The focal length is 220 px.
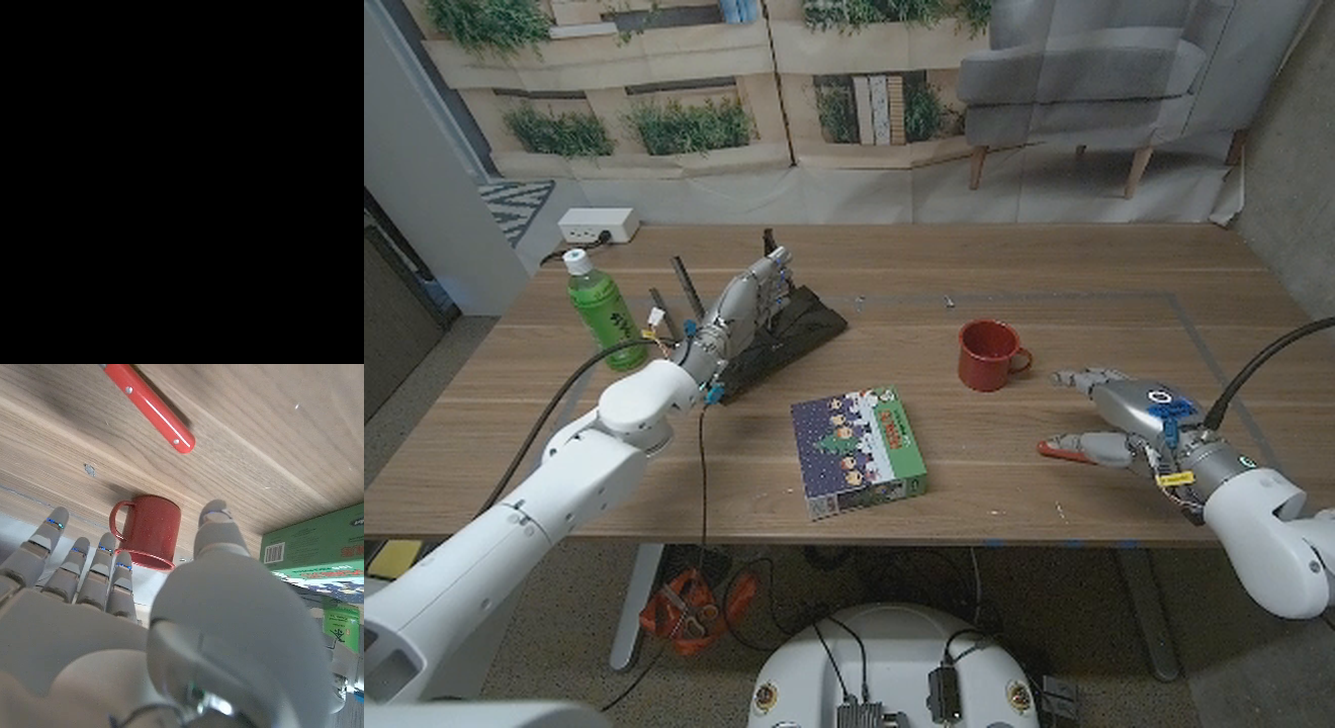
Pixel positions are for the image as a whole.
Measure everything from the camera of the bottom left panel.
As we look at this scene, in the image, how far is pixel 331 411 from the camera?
178 millimetres

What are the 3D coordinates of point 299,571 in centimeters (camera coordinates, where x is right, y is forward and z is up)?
(13.6, 31.5, -3.0)

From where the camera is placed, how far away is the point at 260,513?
1.041 feet

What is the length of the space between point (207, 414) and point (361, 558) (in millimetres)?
184

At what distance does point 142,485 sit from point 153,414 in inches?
5.14

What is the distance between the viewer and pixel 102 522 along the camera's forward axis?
1.514ft

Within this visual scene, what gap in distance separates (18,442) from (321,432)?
30.5 centimetres

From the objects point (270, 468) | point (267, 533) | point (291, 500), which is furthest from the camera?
point (267, 533)

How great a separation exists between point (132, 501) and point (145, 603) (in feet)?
1.902

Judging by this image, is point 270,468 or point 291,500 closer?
point 270,468

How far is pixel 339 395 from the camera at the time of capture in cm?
16.7

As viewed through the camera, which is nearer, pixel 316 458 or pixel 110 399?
pixel 110 399

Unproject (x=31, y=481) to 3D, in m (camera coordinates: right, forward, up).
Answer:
(-0.254, 0.338, 0.103)

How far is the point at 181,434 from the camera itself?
184mm

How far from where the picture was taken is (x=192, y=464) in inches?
9.56

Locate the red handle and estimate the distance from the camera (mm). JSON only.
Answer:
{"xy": [148, 406], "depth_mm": 165}

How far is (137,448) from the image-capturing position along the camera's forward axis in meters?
0.230

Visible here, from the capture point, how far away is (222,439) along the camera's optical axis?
0.682ft
